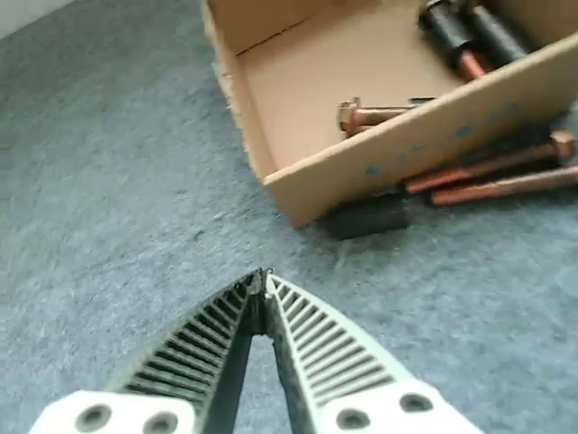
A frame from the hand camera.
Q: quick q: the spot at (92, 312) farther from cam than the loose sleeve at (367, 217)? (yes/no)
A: Yes.
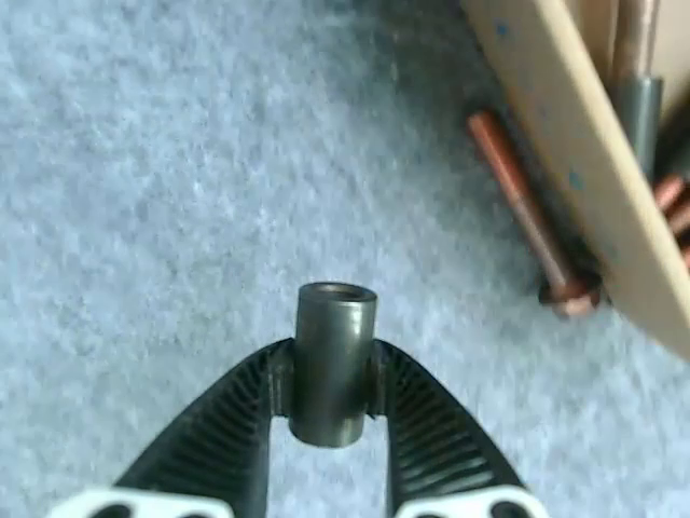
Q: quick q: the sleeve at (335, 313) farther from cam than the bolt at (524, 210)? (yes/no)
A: No.
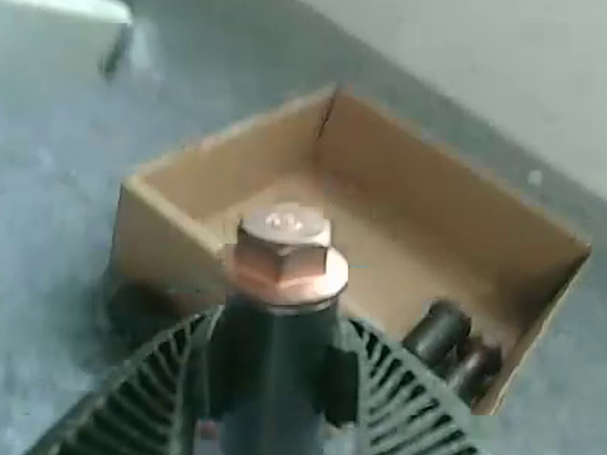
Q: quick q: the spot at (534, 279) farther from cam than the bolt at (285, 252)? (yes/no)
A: Yes.
